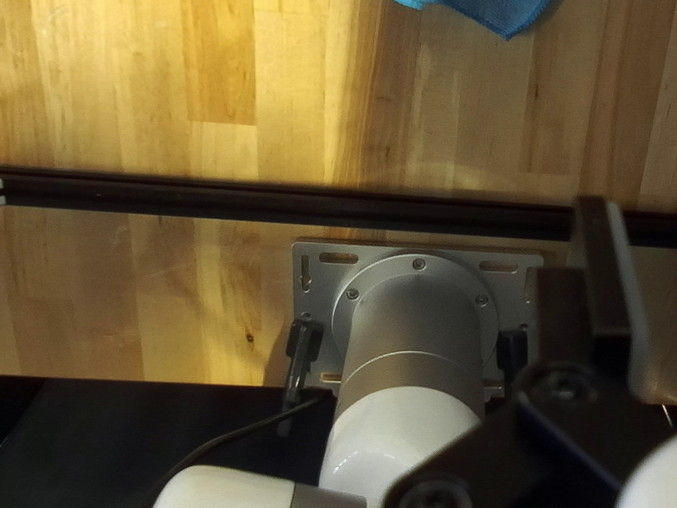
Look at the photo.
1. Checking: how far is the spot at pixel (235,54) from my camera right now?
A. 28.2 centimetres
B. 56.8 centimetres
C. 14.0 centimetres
B
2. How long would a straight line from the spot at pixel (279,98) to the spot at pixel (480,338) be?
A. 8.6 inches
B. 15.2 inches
A
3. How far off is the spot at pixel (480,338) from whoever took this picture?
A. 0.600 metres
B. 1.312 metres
A
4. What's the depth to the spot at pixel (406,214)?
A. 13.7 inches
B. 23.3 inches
B
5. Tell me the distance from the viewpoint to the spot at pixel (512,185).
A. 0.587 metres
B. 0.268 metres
A
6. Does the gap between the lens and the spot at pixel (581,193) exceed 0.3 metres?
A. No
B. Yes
B
